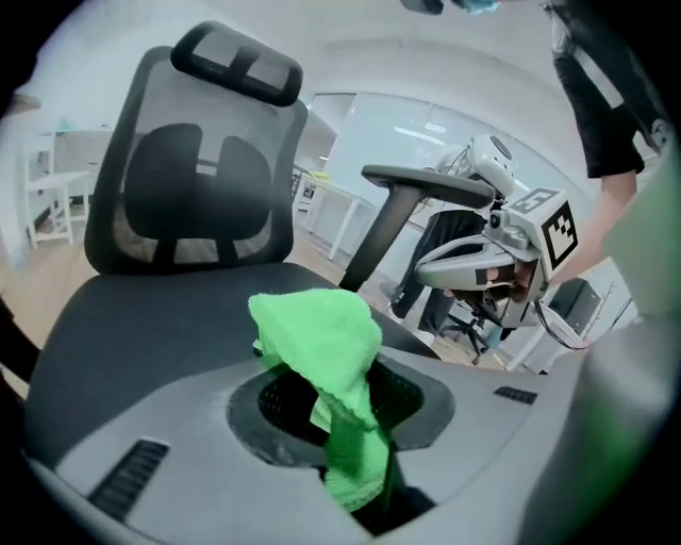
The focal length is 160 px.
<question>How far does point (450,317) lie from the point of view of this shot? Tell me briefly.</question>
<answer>From where the picture was taken, point (450,317) is about 1408 mm away.</answer>
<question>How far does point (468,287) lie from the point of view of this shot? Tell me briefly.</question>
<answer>From where the picture was taken, point (468,287) is about 144 mm away.</answer>
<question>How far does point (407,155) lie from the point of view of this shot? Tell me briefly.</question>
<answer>From where the picture was taken, point (407,155) is about 1644 mm away.</answer>
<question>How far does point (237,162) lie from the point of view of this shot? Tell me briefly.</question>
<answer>From where the picture was taken, point (237,162) is about 289 mm away.</answer>
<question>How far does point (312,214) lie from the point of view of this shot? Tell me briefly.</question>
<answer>From where the picture was taken, point (312,214) is about 2394 mm away.</answer>
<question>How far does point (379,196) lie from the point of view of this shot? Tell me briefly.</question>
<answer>From where the picture was taken, point (379,196) is about 1918 mm away.</answer>
